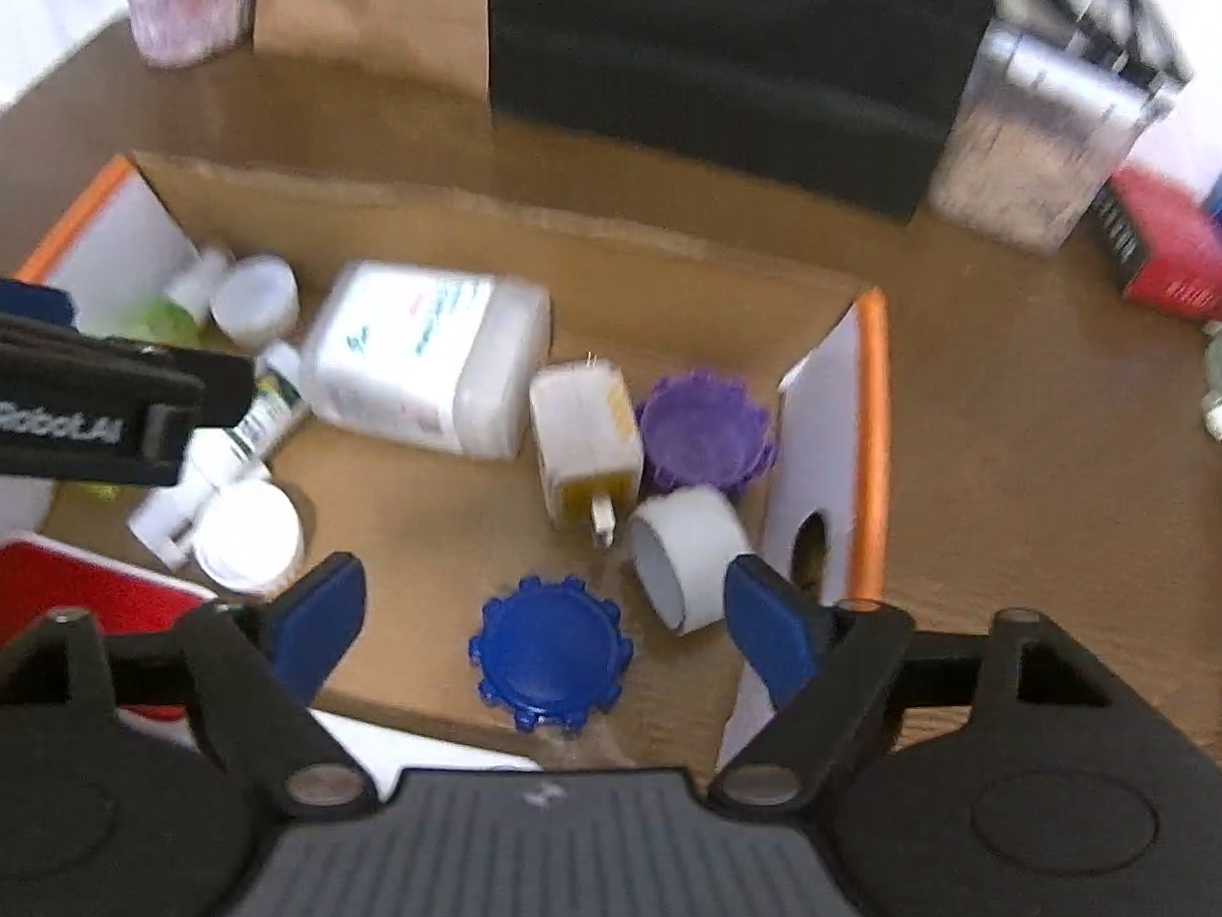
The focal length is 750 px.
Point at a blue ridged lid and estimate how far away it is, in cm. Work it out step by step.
Position in the image: (553, 655)
Endpoints: (469, 654), (632, 654)
Size in the image = 632 − 469 = 163 px
Actual size ≈ 5.4 cm
Depth = focal length × actual size / size in the image = 750 × 5.4 / 163 = 24.8 cm
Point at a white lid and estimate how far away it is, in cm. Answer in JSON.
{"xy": [254, 304], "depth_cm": 31.4}
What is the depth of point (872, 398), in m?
0.22
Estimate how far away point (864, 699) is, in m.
0.07
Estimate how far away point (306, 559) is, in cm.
26.4
